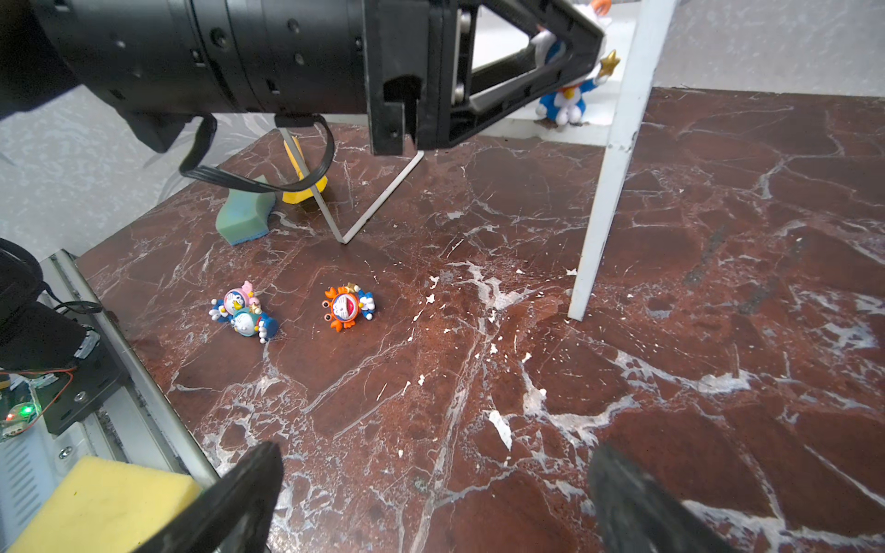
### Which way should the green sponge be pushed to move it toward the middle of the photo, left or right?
right

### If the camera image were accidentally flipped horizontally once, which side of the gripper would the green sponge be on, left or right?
right

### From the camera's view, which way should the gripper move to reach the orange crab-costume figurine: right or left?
left

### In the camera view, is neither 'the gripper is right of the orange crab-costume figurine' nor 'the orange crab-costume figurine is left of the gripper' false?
yes

